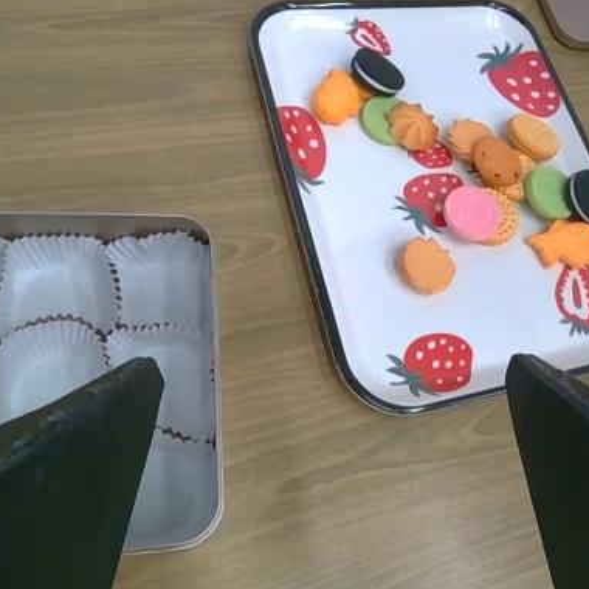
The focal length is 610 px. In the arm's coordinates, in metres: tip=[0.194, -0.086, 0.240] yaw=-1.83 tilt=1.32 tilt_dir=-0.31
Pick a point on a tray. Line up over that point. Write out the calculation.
Tray: at (507, 306)
Where the gripper would land: (254, 492)
Offset right in the picture ≈ 0.179 m
Offset up in the picture ≈ 0.134 m
Picture right, in the arm's axes = (cos(yaw), sin(yaw)) = (cos(-1.83), sin(-1.83)) = (-0.256, -0.967)
Picture up, in the arm's axes = (-sin(yaw), cos(yaw)) = (0.967, -0.256)
Move = offset right × picture right + offset up × picture up = 0.179 × (-0.256, -0.967) + 0.134 × (0.967, -0.256) = (0.084, -0.207) m
Goal = tip + move = (0.194, -0.086) + (0.084, -0.207) = (0.278, -0.293) m
Distance to move = √(0.084² + (-0.207)²) = 0.223 m
Lined up already (within 0.02 m)? 0.223 ≥ 0.02, so no
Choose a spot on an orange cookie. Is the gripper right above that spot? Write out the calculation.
Orange cookie: at (530, 135)
Where the gripper would land: (254, 492)
Offset right in the picture ≈ 0.208 m
Offset up in the picture ≈ 0.281 m
Picture right, in the arm's axes = (cos(yaw), sin(yaw)) = (cos(-1.83), sin(-1.83)) = (-0.256, -0.967)
Picture up, in the arm's axes = (-sin(yaw), cos(yaw)) = (0.967, -0.256)
Move = offset right × picture right + offset up × picture up = 0.208 × (-0.256, -0.967) + 0.281 × (0.967, -0.256) = (0.218, -0.273) m
Goal = tip + move = (0.194, -0.086) + (0.218, -0.273) = (0.412, -0.359) m
Distance to move = √(0.218² + (-0.273)²) = 0.349 m
Lined up (within 0.02 m)? 0.349 ≥ 0.02, so no
